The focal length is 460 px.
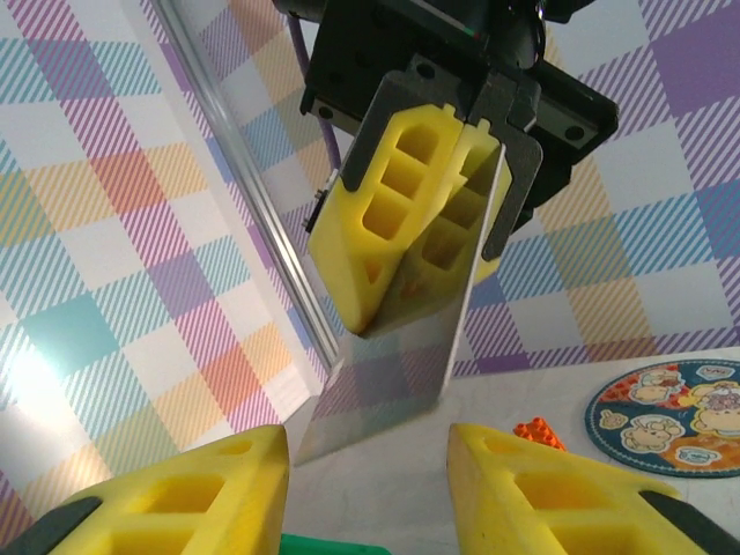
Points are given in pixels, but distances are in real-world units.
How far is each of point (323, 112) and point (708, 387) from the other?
0.478 metres

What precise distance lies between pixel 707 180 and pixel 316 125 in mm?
551

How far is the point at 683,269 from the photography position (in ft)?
1.823

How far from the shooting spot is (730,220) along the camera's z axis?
0.514 meters

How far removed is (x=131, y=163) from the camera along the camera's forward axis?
0.703 m

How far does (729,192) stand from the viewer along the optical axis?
50.6 cm

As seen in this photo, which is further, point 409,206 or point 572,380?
point 572,380

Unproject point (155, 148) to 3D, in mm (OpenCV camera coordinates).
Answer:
(-341, -214, 740)

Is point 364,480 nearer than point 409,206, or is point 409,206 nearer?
point 409,206

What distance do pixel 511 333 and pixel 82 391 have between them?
61.2 centimetres

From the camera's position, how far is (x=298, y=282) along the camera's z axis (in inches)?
34.66

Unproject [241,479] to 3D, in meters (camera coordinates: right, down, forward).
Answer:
(-0.018, 0.030, 0.068)

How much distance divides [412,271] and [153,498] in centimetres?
7.4

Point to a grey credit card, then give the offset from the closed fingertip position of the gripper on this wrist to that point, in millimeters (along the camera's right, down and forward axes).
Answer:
(391, 370), offset (5, -17, -1)

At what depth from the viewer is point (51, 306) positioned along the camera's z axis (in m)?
0.576

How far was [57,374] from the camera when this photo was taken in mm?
564

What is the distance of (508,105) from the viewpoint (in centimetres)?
12.8

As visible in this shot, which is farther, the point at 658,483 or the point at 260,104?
the point at 260,104
